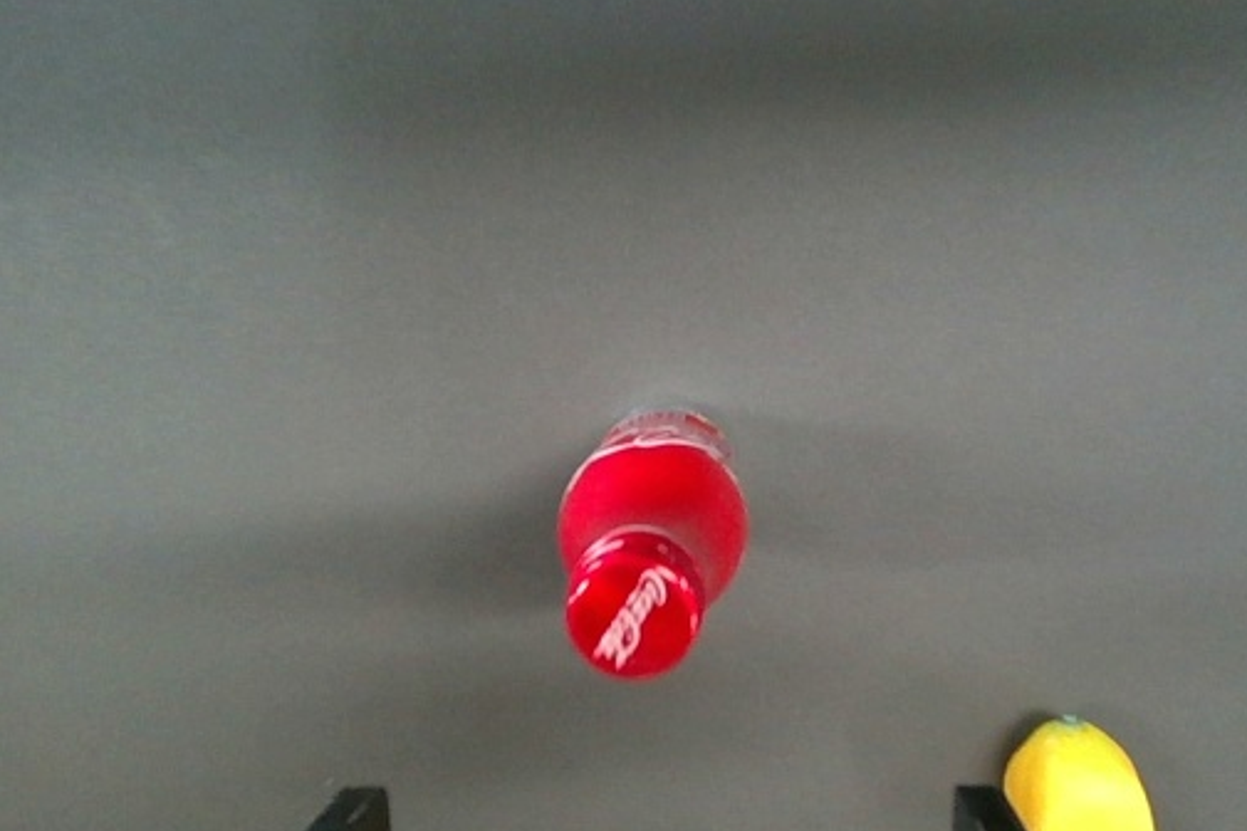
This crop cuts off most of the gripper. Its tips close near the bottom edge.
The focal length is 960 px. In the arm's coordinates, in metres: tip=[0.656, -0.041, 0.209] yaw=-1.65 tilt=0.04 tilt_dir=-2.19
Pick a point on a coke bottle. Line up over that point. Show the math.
Coke bottle: pixel (644, 545)
Spot straight below the gripper: (679, 536)
Gap right in the image ≈ -0.004 m
Gap up in the image ≈ 0.032 m
Image right, in the arm's axes = (cos(yaw), sin(yaw)) = (cos(-1.65), sin(-1.65)) = (-0.079, -0.997)
Image up, in the arm's axes = (-sin(yaw), cos(yaw)) = (0.997, -0.079)
Move = gap right × image right + gap up × image up = -0.004 × (-0.079, -0.997) + 0.032 × (0.997, -0.079) = (0.032, 0.001) m
New position = tip + move = (0.656, -0.041) + (0.032, 0.001) = (0.688, -0.040) m
Length of the move = √(0.032² + 0.001²) = 0.032 m
Lined up before the move (within 0.02 m)? 0.032 ≥ 0.02, so no
